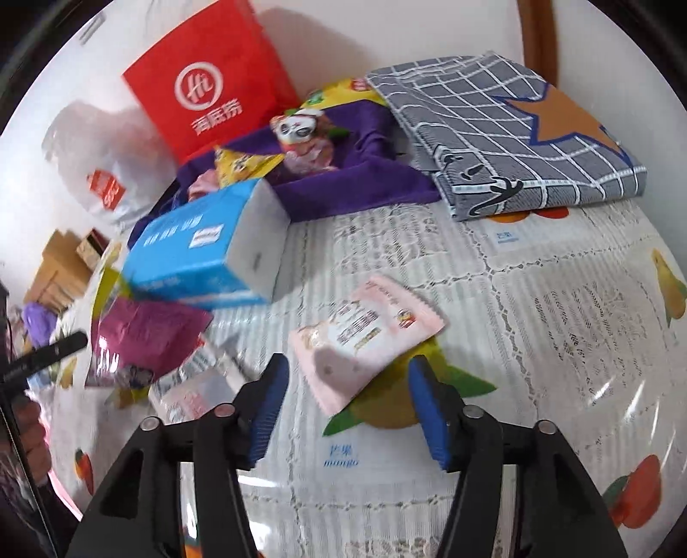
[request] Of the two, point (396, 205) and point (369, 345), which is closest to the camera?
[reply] point (369, 345)
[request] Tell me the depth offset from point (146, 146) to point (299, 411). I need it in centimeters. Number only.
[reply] -19.5
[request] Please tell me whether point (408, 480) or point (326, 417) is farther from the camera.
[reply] point (326, 417)
